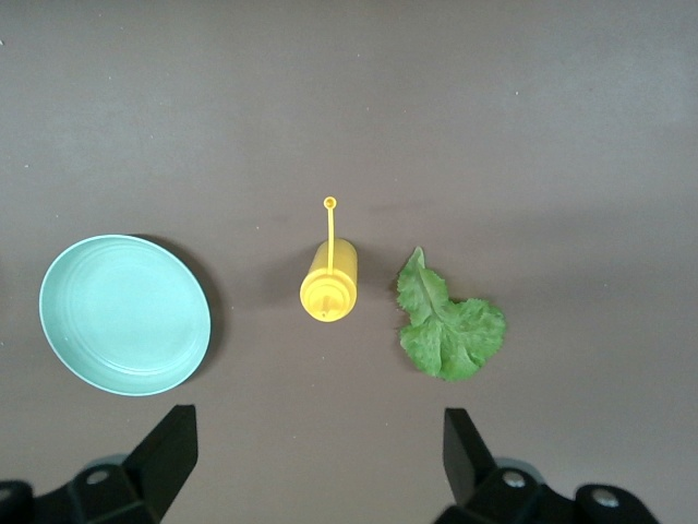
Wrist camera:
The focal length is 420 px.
Compared with the jaws, the mint-green plate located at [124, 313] is off to the left.
In the left-right direction, the green lettuce leaf is displaced from the claw by 13 cm right.
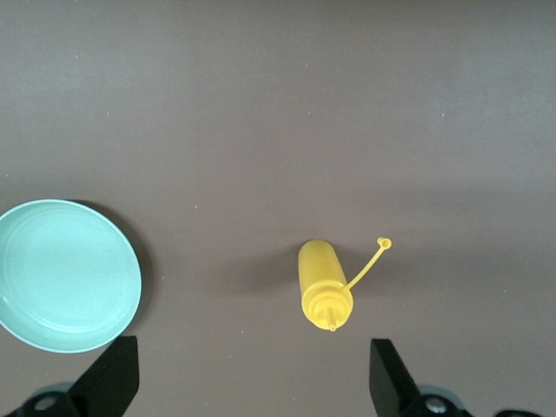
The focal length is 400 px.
Compared with the jaws, the yellow squeeze bottle is off to the right.
In the left-right direction, the mint-green plate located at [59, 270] is displaced from the claw by 27 cm left.
